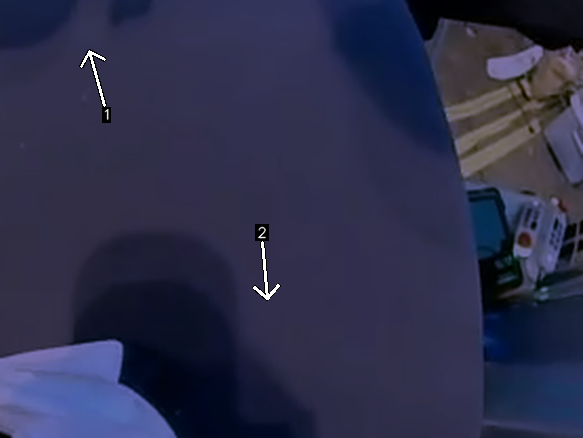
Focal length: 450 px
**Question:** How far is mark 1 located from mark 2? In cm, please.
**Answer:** 15.4

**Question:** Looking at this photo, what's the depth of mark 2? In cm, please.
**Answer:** 19.5

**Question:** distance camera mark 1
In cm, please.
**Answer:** 20.5

